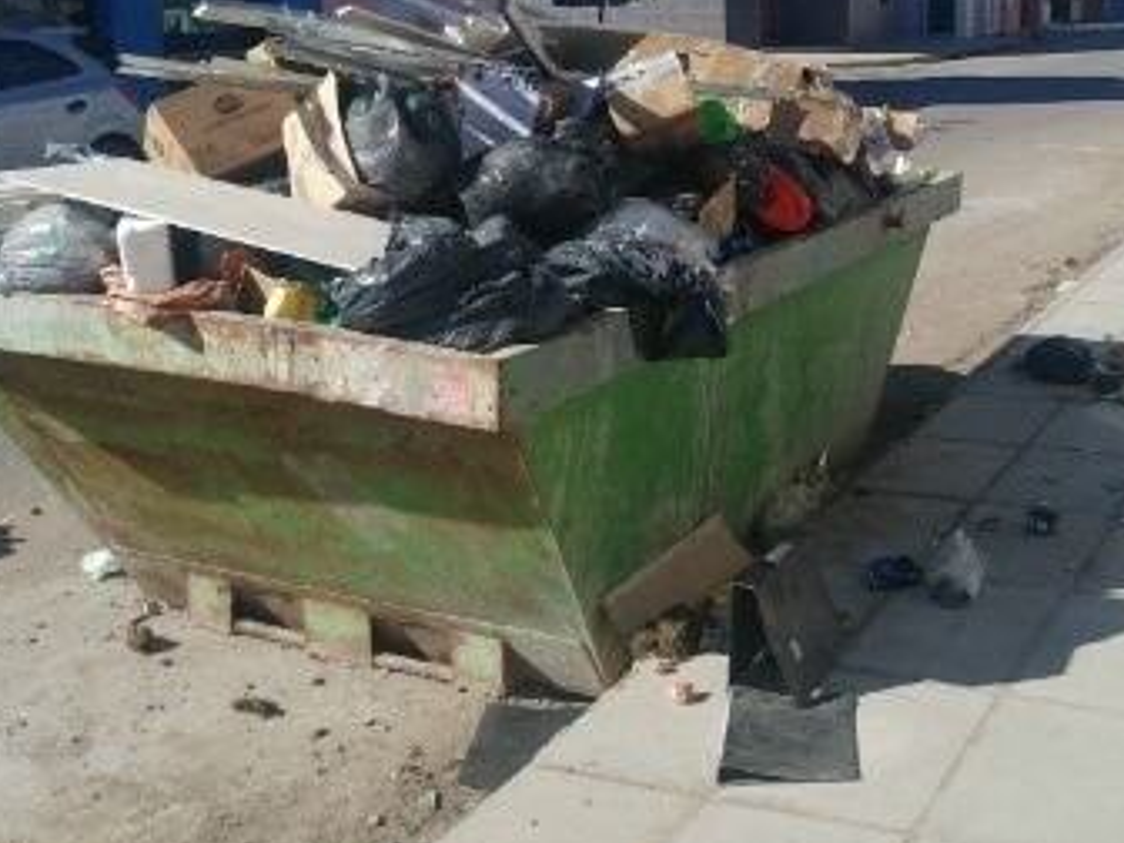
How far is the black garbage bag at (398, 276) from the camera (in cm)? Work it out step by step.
Endpoints: (459, 222), (352, 331)
Real span ≈ 33.1 cm
Span in pixels = √((459 - 352)² + (331 - 222)²) = 153 px
Focal length ≈ 1670 px
Depth = focal length · real span / span in pixels = 1670 · 33.1 / 153 = 361.3 cm
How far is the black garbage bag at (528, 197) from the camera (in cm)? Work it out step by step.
Endpoints: (458, 196), (617, 196)
Real span ≈ 40.1 cm
Span in pixels = 617 - 458 = 159 px
Depth = focal length · real span / span in pixels = 1670 · 40.1 / 159 = 421.2 cm
